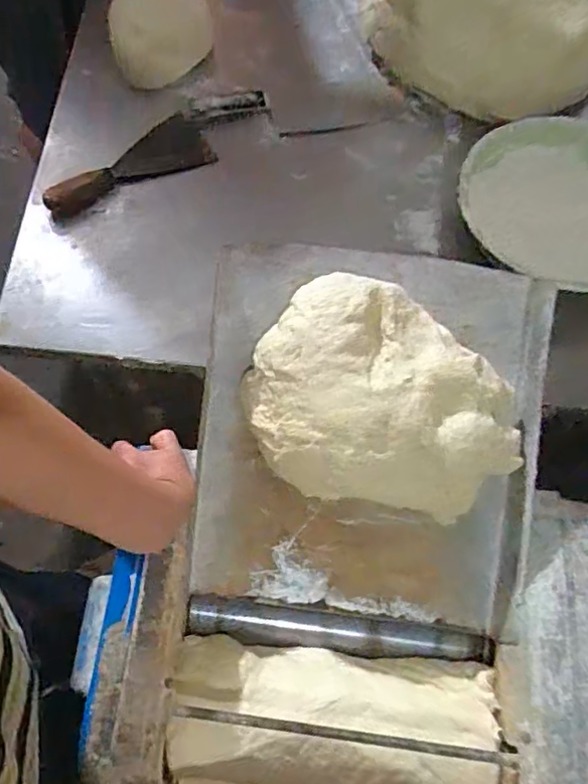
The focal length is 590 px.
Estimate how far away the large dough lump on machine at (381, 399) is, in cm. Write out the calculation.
Edges: (300, 286), (514, 472)
Physical span ~ 25.3 cm
Apparent span = sqrt((514 - 300)**2 + (472 - 286)**2) = 284 px
Depth = focal length * physical span / apparent span = 590 * 25.3 / 284 = 52.6 cm
